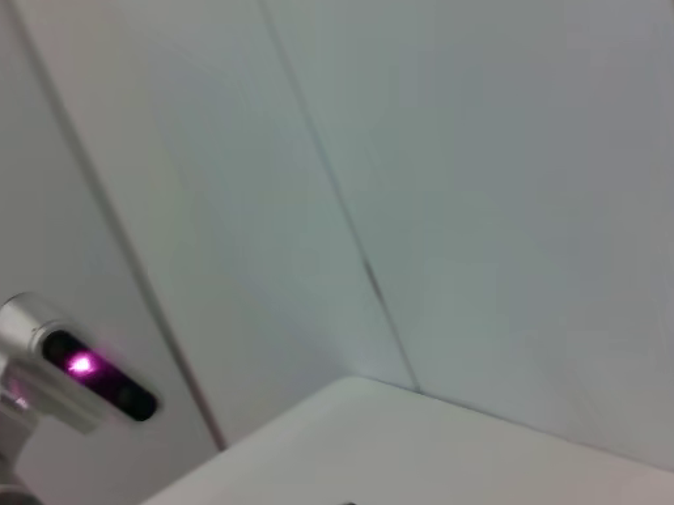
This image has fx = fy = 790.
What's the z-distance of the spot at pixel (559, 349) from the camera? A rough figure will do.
0.57m.
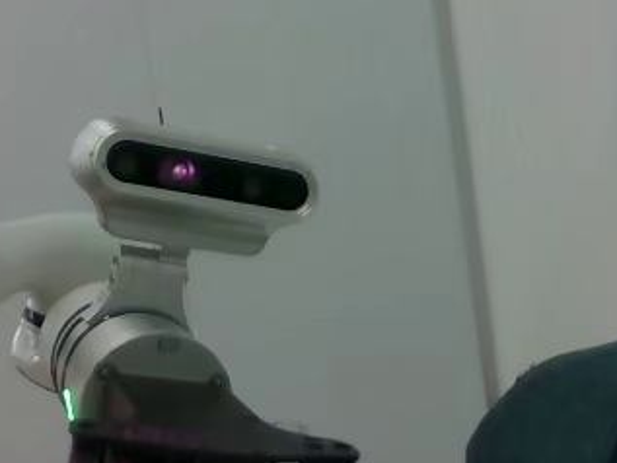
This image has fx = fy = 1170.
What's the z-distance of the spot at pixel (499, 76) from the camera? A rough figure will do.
1.29m.
